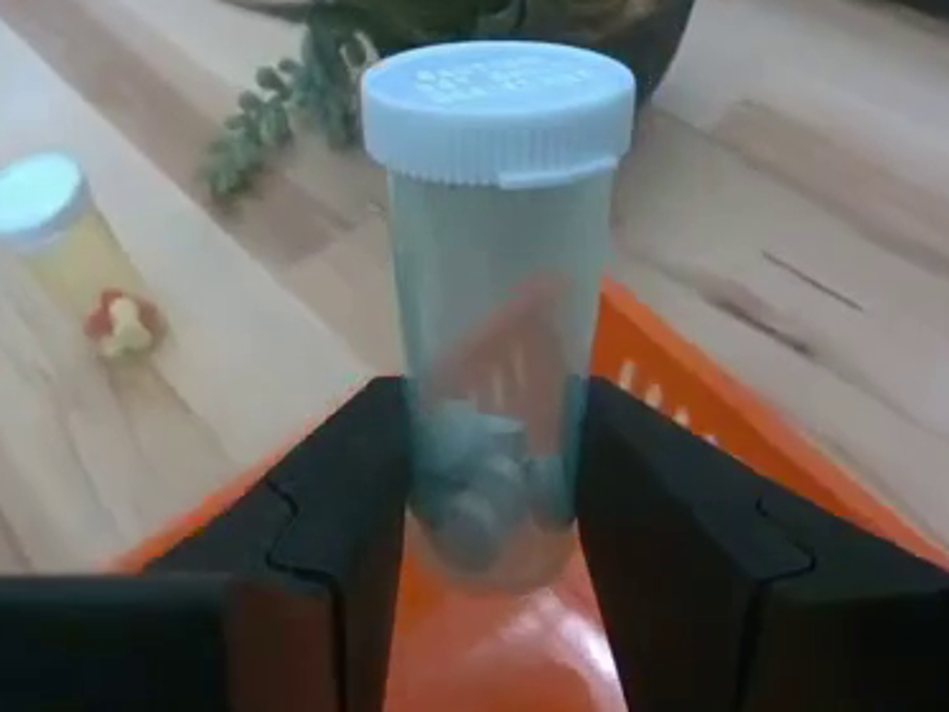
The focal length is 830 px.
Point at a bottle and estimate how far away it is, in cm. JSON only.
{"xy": [494, 118], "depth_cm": 7.2}
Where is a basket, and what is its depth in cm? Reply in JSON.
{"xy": [494, 654], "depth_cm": 17.3}
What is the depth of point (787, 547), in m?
0.062
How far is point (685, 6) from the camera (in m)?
0.226
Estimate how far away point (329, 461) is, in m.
0.078
